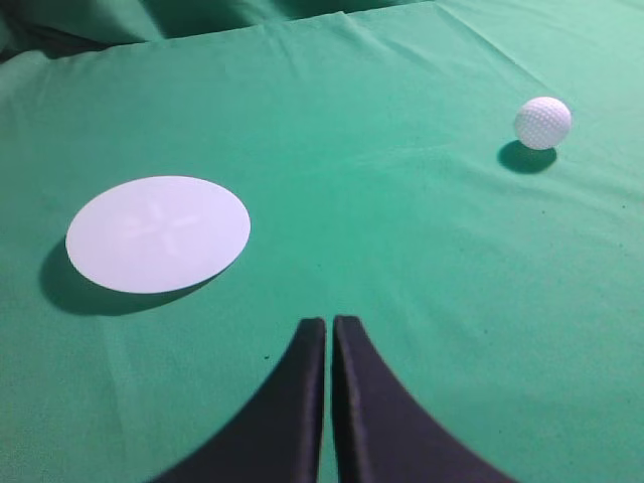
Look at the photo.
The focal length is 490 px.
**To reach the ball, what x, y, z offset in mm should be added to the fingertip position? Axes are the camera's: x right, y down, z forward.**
162, -109, 247

